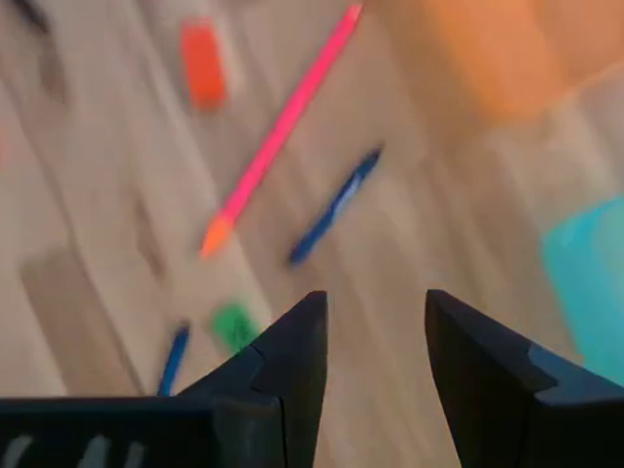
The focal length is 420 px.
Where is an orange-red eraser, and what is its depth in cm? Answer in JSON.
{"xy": [201, 63], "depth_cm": 26.2}
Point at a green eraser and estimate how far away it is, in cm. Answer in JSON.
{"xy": [231, 327], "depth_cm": 25.3}
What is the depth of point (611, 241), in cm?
25.5
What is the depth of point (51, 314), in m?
0.254
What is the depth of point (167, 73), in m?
0.262
